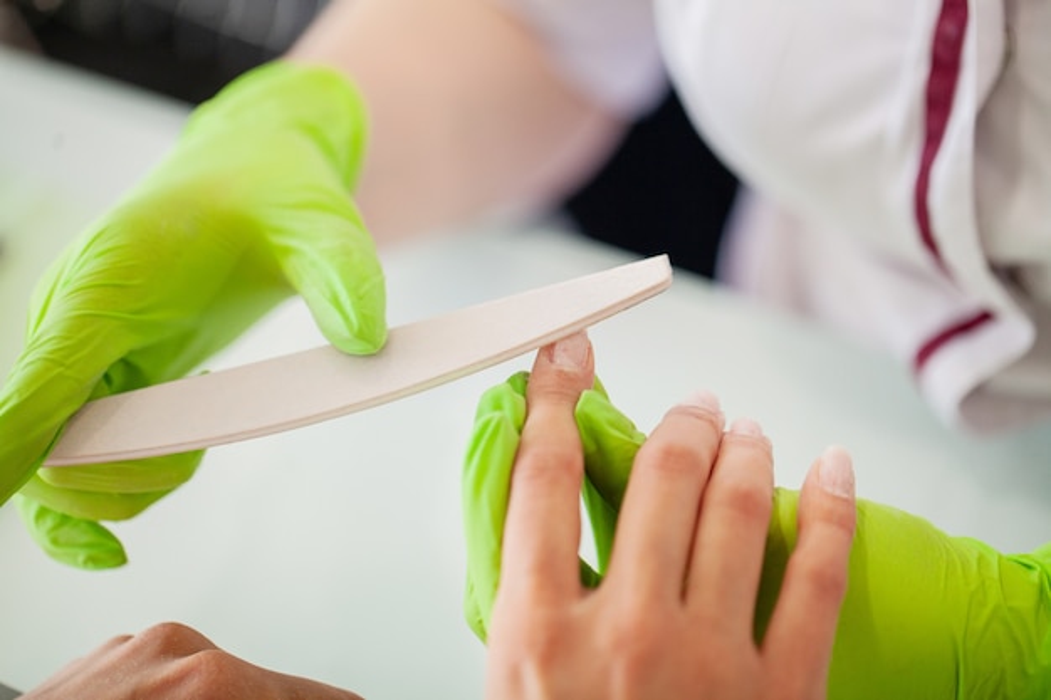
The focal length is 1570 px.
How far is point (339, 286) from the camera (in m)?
0.418
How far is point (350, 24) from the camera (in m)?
0.594
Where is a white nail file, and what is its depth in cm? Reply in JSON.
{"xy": [348, 376], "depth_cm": 40.2}
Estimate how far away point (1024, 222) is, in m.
0.442
